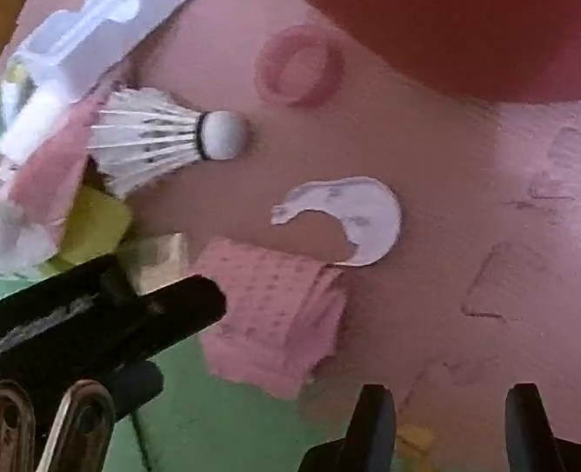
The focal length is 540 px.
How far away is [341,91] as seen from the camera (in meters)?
0.266

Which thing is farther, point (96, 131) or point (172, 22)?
point (172, 22)

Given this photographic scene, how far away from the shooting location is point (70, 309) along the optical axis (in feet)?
0.412

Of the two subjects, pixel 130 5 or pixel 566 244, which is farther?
pixel 130 5

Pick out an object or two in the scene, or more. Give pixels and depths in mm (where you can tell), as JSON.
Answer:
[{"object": "pink ring", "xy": [297, 63]}, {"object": "white shuttlecock", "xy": [157, 132], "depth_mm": 284}, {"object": "folded pink printed paper", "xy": [273, 318], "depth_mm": 257}, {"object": "white curved sticker backing", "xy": [353, 219], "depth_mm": 254}, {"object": "small yellow scrap", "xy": [417, 452], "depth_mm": 228}]

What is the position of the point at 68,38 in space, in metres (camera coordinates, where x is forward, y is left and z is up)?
(0.311, 0.152, 0.124)

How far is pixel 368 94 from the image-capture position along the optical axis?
257mm

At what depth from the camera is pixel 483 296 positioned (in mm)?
218

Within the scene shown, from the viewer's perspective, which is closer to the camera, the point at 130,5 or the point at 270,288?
the point at 270,288

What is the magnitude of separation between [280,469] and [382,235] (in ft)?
0.449

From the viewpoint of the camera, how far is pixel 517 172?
21.4 cm

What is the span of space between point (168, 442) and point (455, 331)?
7.88 inches

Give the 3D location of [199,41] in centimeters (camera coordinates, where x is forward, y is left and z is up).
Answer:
(32.8, 6.4, 12.3)

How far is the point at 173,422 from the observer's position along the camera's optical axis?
1.034 ft

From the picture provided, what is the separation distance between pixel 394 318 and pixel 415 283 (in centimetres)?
1.9

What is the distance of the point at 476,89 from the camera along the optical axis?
20.4cm

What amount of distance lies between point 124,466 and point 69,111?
23.3 centimetres

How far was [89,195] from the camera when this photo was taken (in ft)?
0.989
